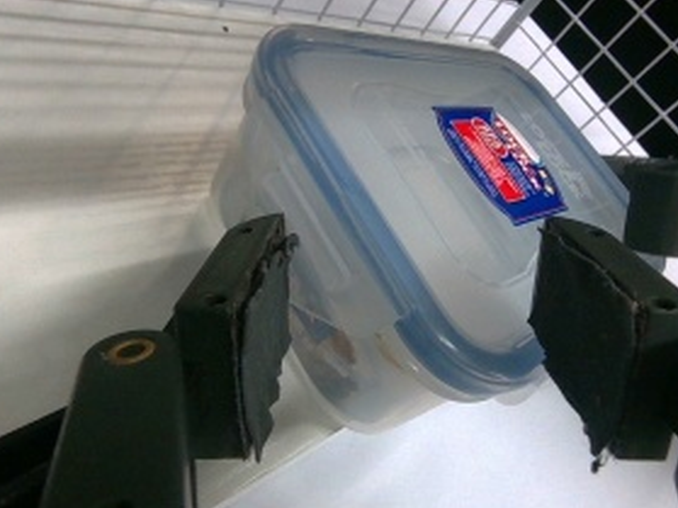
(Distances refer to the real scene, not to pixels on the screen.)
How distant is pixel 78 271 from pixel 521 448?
0.15 metres

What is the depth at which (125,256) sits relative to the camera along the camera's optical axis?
127 millimetres

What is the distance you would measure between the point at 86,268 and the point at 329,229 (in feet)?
0.20

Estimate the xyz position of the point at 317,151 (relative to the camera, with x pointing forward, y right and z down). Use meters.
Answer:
(0.094, -0.004, -0.018)

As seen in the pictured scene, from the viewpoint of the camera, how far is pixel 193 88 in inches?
6.65

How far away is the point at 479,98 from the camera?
0.494 ft

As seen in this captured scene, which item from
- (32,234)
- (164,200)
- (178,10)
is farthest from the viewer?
(178,10)

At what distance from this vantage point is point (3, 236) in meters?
0.12

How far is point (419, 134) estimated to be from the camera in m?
0.12

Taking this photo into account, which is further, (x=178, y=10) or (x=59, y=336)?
(x=178, y=10)

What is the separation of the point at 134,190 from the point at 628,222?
0.14 m

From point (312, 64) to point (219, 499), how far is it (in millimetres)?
95

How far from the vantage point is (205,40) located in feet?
0.61

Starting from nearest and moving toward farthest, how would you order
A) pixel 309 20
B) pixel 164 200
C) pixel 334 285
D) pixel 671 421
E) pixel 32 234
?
pixel 671 421, pixel 334 285, pixel 32 234, pixel 164 200, pixel 309 20

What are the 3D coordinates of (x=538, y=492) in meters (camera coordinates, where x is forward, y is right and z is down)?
(0.173, 0.066, 0.079)

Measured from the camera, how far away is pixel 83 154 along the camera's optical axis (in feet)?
0.45

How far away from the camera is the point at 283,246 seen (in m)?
0.09

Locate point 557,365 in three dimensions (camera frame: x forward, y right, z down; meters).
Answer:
(0.082, 0.035, 0.018)

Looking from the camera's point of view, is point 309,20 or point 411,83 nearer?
point 411,83

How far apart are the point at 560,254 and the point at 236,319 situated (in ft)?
0.17

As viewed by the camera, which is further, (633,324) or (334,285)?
(334,285)

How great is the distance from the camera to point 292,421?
139mm

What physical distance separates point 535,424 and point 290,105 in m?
0.15
